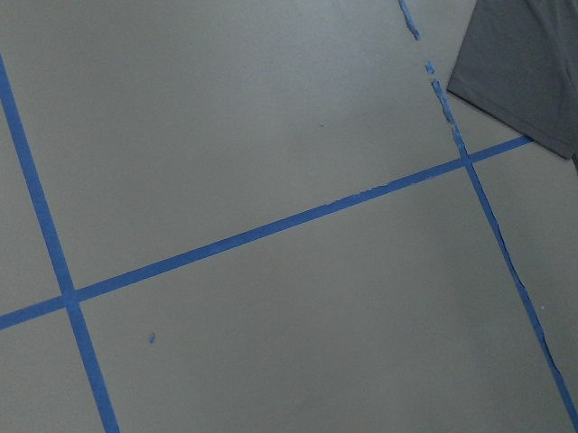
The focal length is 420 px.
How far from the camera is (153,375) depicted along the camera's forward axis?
0.341m

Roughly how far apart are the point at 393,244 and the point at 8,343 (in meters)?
0.338

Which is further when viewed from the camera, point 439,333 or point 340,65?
point 340,65

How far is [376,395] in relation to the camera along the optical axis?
382mm

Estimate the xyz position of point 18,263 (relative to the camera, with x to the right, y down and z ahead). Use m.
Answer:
(-0.215, 0.036, 0.332)

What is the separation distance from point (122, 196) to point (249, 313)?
14.9 centimetres

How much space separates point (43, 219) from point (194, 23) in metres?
0.227

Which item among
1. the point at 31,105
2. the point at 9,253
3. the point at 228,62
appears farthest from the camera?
the point at 228,62

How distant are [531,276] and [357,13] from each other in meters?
0.336

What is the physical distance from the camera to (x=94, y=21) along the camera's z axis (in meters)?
0.381

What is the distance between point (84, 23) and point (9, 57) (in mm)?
70

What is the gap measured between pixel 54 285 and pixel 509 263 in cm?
43.1

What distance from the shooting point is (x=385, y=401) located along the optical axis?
0.383 m

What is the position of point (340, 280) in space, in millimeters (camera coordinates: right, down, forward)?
(48, 58, 393)

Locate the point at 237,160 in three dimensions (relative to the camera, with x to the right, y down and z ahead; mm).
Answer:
(-49, -55, 390)

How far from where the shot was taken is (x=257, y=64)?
0.412m

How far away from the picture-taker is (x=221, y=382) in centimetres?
35.3

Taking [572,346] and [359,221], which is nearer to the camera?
[359,221]

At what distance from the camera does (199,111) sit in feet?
1.277

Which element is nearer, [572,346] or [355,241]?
[355,241]

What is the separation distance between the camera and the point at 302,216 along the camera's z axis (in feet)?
1.297

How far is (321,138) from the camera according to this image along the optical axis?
414mm

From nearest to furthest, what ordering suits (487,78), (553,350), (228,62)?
(228,62) → (553,350) → (487,78)
